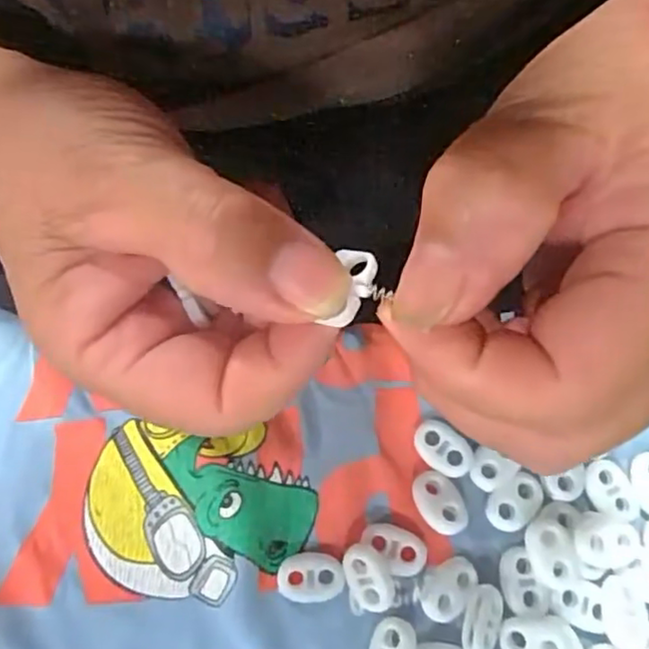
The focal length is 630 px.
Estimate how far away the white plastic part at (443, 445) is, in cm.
22.4
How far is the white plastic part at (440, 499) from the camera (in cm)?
21.8
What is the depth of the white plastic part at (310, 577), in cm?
21.1
